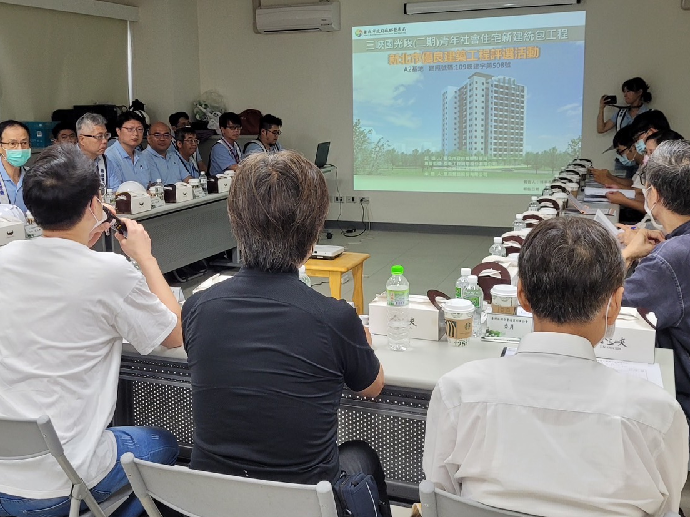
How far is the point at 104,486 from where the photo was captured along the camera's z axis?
181 centimetres

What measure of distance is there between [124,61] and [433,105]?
3.62m

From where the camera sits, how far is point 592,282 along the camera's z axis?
1.30 metres

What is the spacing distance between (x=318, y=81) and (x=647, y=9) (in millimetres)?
3534

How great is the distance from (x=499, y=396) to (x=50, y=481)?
1.08 metres

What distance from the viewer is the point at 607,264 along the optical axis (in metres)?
1.30

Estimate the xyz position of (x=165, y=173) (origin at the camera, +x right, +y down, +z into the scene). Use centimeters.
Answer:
(-161, -76, 658)

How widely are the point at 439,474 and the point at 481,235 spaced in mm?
7172

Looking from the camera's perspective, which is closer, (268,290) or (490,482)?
(490,482)

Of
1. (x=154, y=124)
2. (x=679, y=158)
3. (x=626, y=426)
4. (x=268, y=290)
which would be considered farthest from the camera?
(x=154, y=124)

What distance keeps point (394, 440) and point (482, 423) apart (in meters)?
1.16

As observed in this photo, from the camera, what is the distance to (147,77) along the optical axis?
8571mm

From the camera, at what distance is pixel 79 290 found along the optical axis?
1.71 meters

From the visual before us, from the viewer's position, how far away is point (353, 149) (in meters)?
8.75

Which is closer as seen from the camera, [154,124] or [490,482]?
[490,482]

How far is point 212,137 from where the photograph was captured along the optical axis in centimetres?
847

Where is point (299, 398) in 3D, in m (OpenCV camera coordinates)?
(-0.09, 0.28, 1.49)

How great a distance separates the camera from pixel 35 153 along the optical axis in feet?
22.7

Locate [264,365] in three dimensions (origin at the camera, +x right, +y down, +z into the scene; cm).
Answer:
(-16, 21, 148)

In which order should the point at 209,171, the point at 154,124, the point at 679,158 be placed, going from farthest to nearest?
the point at 209,171, the point at 154,124, the point at 679,158

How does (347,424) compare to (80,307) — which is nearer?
(80,307)

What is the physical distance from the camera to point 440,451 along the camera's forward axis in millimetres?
1348

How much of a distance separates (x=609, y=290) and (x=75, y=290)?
116 centimetres
